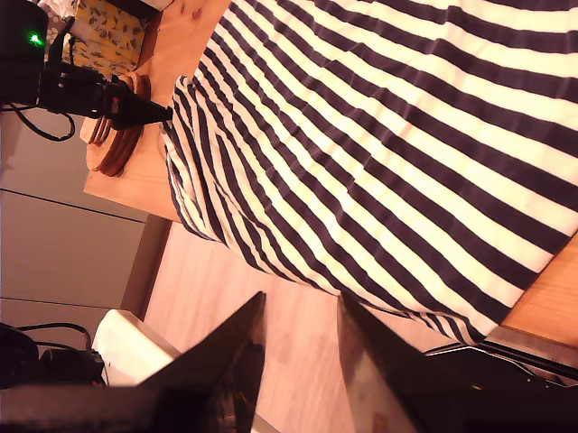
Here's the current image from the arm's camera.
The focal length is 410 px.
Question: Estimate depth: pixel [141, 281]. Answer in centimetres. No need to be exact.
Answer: 219 cm

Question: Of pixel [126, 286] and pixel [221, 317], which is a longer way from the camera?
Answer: pixel [126, 286]

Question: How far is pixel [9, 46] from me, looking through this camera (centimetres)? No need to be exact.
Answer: 45 cm

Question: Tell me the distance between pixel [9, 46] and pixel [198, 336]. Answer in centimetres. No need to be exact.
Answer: 150 cm

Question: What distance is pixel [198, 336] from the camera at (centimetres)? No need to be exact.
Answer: 177 cm

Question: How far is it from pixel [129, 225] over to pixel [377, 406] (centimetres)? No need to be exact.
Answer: 219 cm

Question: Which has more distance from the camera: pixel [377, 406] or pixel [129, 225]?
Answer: pixel [129, 225]

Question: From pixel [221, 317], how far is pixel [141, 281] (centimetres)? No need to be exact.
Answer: 74 cm

